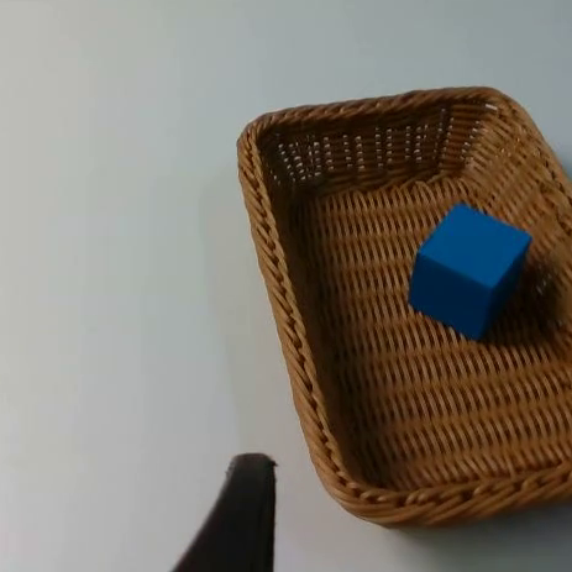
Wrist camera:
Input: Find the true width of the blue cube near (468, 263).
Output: 6.1 cm
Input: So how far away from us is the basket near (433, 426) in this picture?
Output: 43.8 cm
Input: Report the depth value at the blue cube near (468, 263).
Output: 43.6 cm
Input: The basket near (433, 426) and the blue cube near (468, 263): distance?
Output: 9.6 cm
